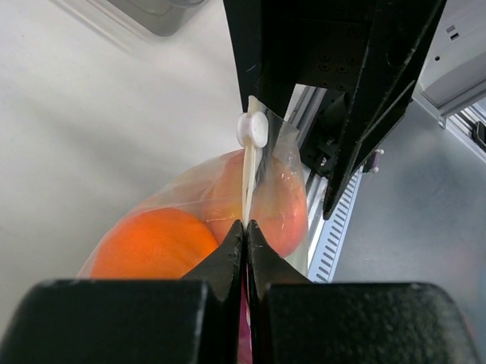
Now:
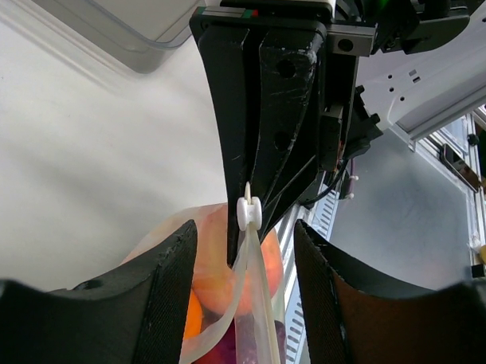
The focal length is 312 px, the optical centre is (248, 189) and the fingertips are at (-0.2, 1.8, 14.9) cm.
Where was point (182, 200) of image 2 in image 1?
[198, 162]
